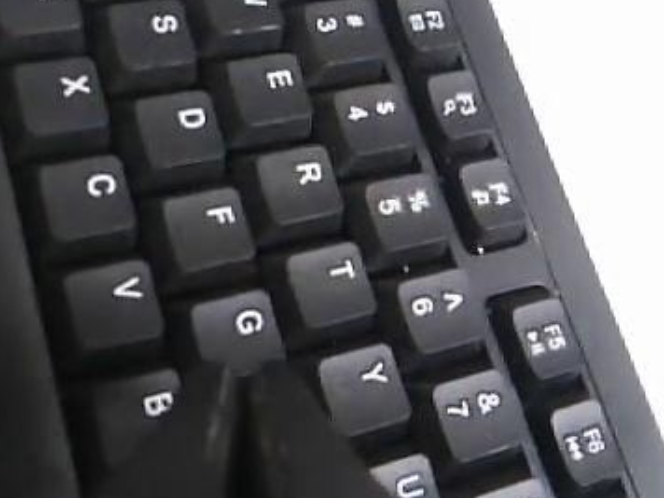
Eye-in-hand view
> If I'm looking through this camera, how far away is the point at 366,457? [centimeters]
About 15.9 cm
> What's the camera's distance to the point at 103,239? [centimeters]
About 15.1 cm
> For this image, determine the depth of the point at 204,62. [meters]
About 0.171 m
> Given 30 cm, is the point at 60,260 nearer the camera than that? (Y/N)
Y
